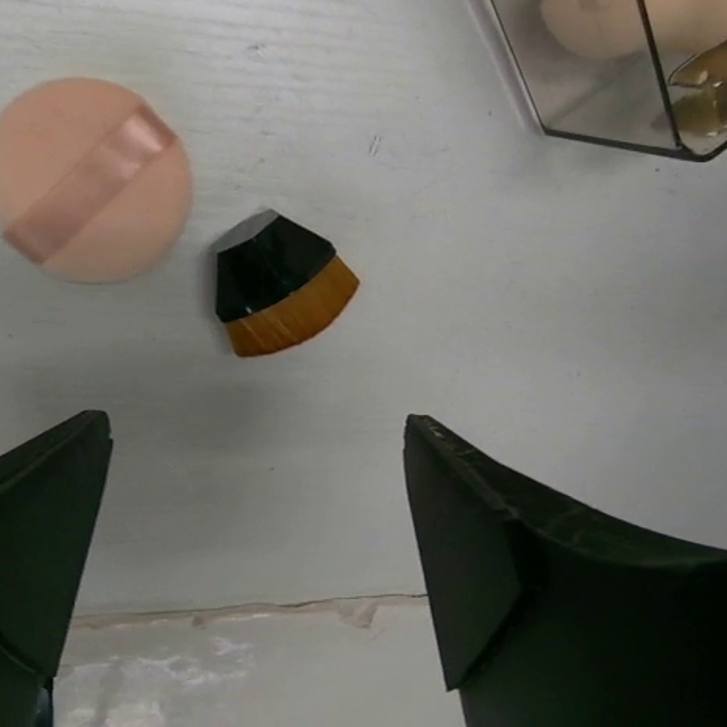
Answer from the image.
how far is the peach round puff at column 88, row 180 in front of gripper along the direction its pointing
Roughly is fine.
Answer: Something like 7 cm.
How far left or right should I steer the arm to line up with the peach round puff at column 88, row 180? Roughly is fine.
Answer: Roughly 5 cm left for the peach round puff at column 88, row 180.
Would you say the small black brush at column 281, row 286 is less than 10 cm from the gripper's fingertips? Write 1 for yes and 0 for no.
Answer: 1
